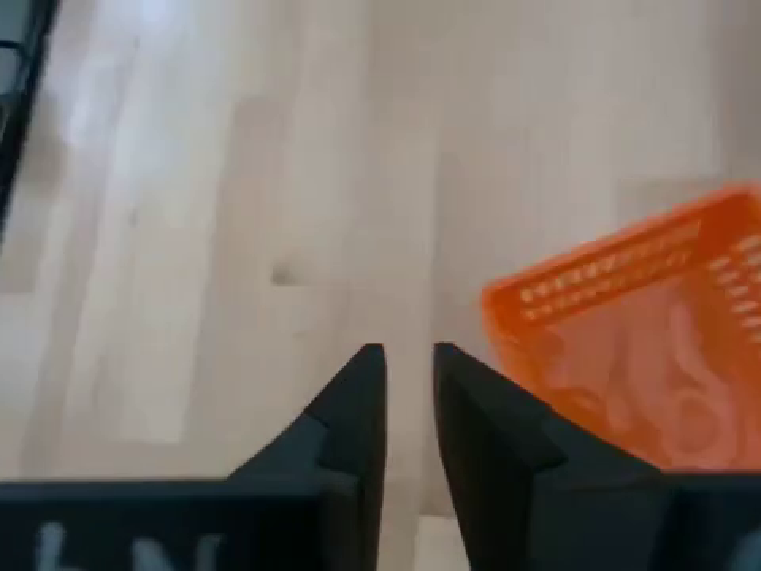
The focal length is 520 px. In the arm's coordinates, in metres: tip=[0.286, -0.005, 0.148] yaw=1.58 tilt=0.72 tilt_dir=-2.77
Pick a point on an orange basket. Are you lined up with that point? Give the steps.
Orange basket: at (676, 332)
Where the gripper would land, going straight down: (483, 414)
Offset right in the picture ~ 0.088 m
Offset up in the picture ~ 0.035 m
Picture right, in the arm's axes = (cos(yaw), sin(yaw)) = (cos(1.58), sin(1.58)) = (-0.009, 1.000)
Picture up, in the arm's axes = (-sin(yaw), cos(yaw)) = (-1.000, -0.009)
Move = offset right * picture right + offset up * picture up = 0.088 * (-0.009, 1.000) + 0.035 * (-1.000, -0.009) = (-0.036, 0.088) m
Goal = tip + move = (0.286, -0.005) + (-0.036, 0.088) = (0.250, 0.083) m
Distance to move = sqrt((-0.036)**2 + 0.088**2) = 0.095 m
Lined up (within 0.02 m)? 0.095 >= 0.02, so no
